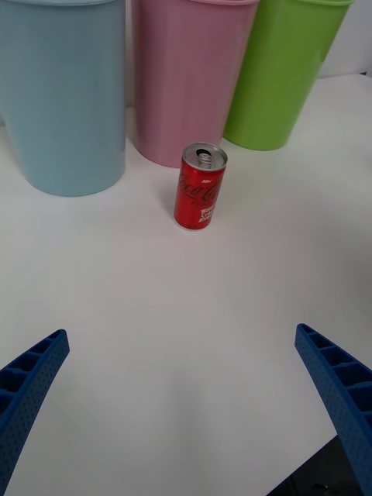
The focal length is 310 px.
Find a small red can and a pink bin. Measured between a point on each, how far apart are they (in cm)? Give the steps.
Small red can: at (199, 187), depth ≈ 34.8 cm
Pink bin: at (191, 73), depth ≈ 37.4 cm
Offset across the image ≈ 14.7 cm
Depth offset = 37.4 - 34.8 = 2.6 cm
Straight-line distance = √(offset across the image² + depth offset²) = √(14.7² + 2.6²) = 14.9 cm
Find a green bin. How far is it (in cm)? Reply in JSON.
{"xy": [284, 69], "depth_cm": 43.9}
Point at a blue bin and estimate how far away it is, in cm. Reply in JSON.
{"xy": [63, 94], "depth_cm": 30.7}
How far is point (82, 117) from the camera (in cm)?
33.4
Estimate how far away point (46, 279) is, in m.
0.332
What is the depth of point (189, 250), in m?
0.381
